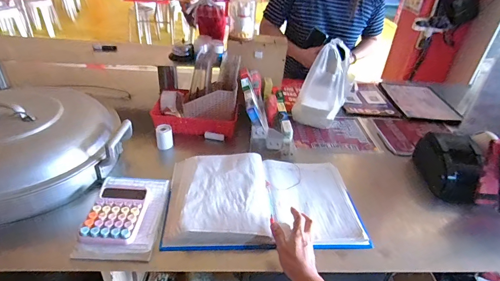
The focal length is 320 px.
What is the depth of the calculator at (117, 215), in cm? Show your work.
Edge pixels: (79, 240), (145, 188)
Real span ≈ 17.6 cm
Span in the image = √((145 − 79)² + (240 − 188)²) = 84 px
Depth = focal length × real span / span in the image = 320 × 17.6 / 84 = 67.0 cm
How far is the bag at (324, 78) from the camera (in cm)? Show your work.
Edge pixels: (342, 40), (304, 124)
Real span ≈ 30.5 cm
Span in the image = √((342 − 304)² + (124 − 40)²) = 92 px
Depth = focal length × real span / span in the image = 320 × 30.5 / 92 = 106.1 cm
